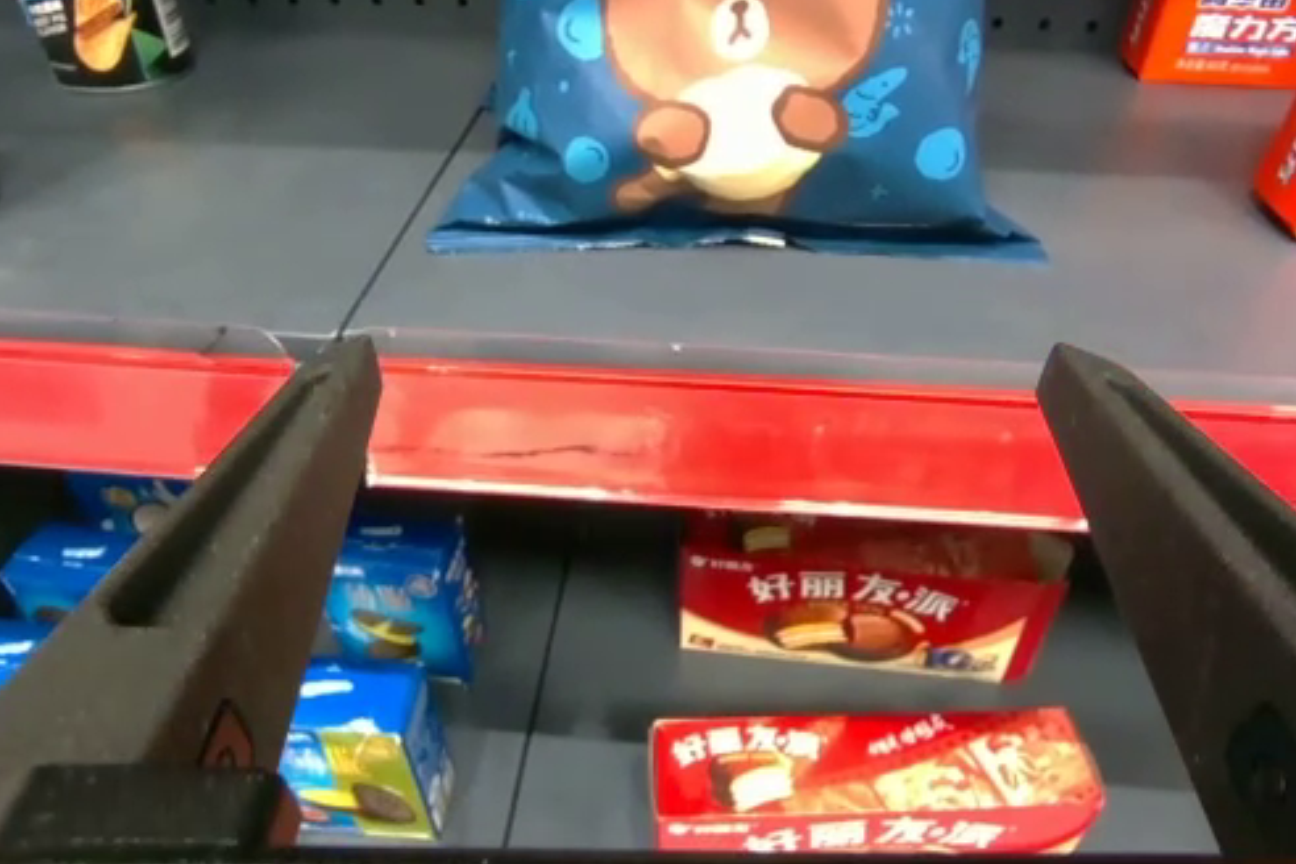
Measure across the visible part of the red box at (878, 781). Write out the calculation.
True size ~ 25.1 cm
Opposite edges: (651, 781), (1099, 781)
Apparent size = 1099 - 651 = 448 px
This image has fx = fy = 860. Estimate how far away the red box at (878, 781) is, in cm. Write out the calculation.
Distance from the camera = focal length * true size / apparent size = 860 * 25.1 / 448 = 48.2 cm
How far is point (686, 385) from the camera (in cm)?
25.5
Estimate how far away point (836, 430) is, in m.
0.26
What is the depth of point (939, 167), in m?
0.30
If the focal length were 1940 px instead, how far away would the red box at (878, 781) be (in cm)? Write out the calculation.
Distance from the camera = focal length * true size / apparent size = 1940 * 25.1 / 448 = 108.7 cm
